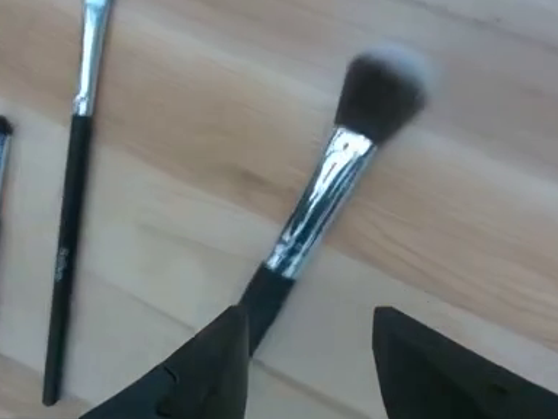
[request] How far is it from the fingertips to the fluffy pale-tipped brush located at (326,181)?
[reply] Something like 0.048 m.
